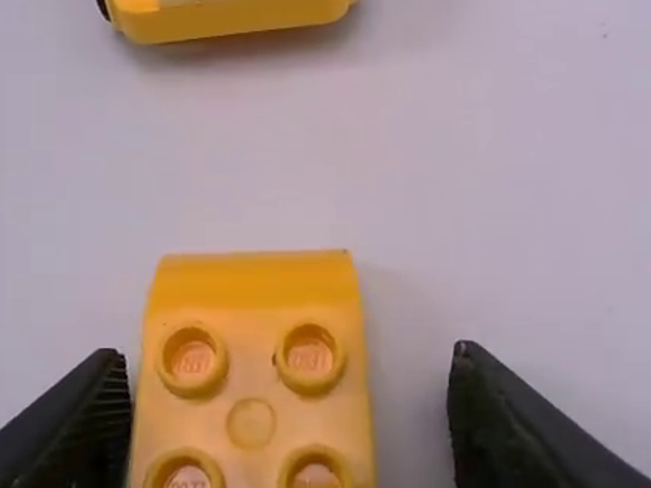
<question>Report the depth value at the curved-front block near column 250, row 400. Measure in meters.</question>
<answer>0.079</answer>
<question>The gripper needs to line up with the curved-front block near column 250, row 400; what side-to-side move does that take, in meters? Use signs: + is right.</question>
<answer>-0.005</answer>
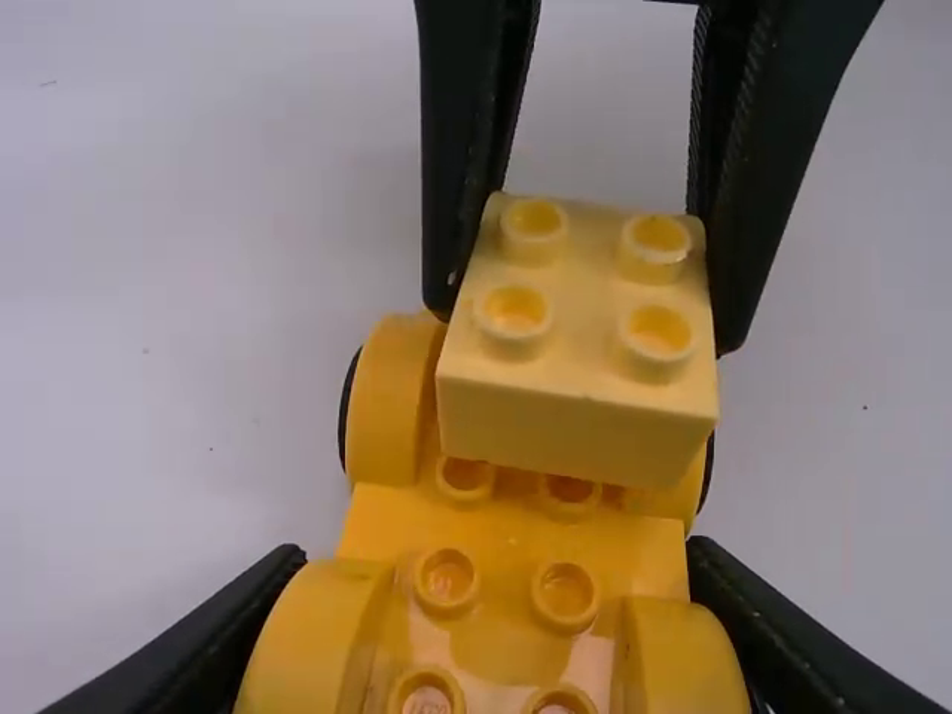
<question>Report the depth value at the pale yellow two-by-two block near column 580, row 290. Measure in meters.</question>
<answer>0.076</answer>
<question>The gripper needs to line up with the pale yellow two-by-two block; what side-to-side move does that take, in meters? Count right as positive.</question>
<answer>0.011</answer>
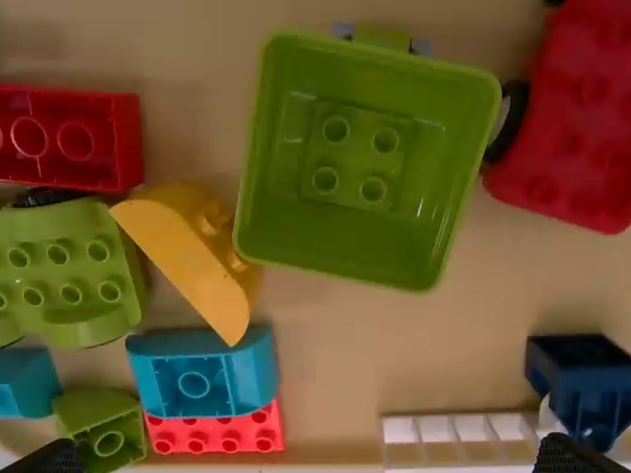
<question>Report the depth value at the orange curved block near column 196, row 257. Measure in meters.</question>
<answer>0.162</answer>
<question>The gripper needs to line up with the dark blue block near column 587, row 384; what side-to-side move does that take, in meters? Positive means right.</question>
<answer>0.102</answer>
